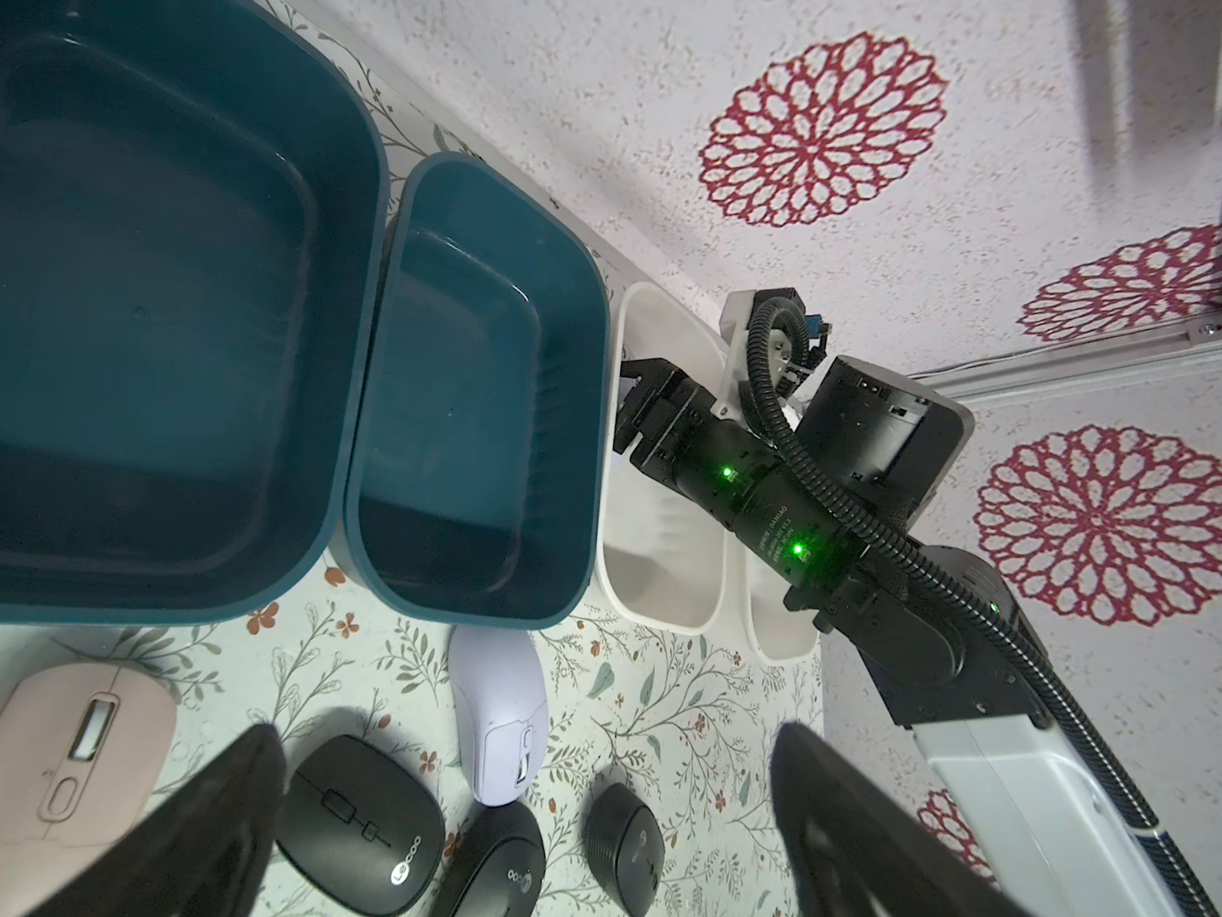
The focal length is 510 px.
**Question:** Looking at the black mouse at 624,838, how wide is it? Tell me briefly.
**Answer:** It measures about 7.5cm.

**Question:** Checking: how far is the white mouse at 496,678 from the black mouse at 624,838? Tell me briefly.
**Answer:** The distance is about 16.5cm.

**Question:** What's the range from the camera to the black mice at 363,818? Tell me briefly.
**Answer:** It's 25.0cm away.

